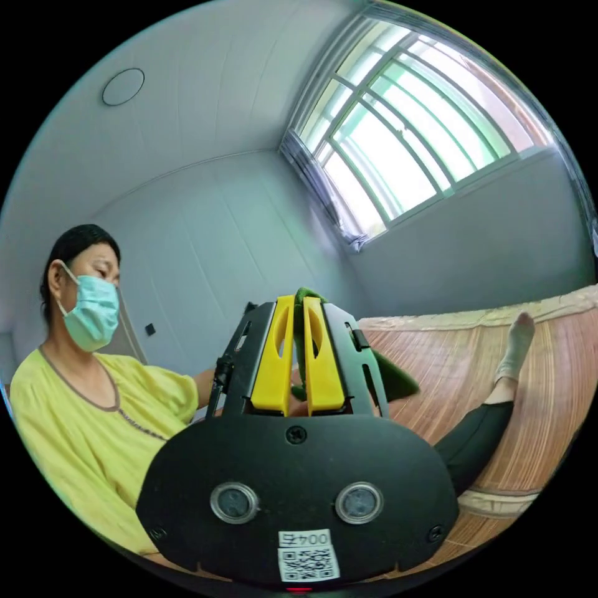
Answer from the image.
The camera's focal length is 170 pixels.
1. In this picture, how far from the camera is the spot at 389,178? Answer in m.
1.559 m
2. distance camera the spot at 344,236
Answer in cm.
224.2 cm
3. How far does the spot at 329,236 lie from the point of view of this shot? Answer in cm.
238.7 cm
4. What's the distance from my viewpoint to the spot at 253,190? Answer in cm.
209.2 cm
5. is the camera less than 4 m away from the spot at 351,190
yes
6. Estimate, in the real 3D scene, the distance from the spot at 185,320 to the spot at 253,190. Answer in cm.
193.7 cm
